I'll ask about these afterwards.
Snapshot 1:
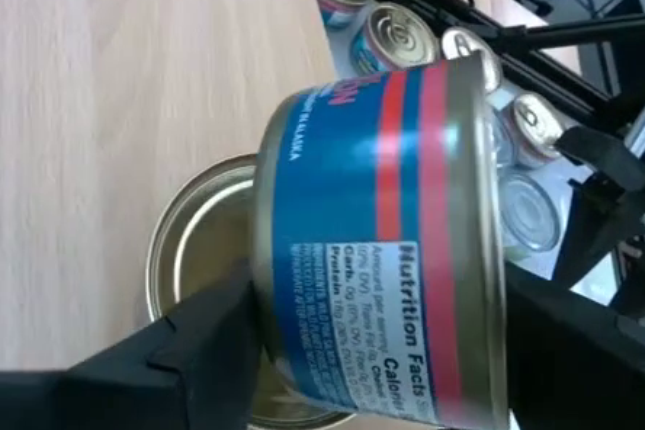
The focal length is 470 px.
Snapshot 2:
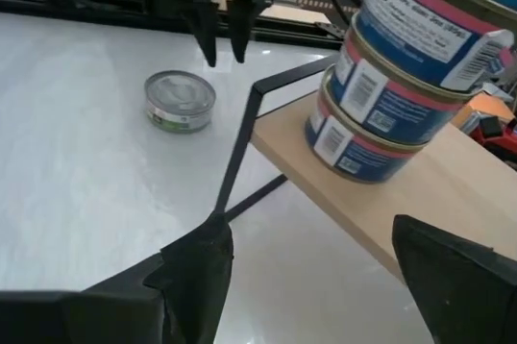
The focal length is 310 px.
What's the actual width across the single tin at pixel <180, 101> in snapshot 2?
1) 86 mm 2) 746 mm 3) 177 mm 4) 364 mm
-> 1) 86 mm
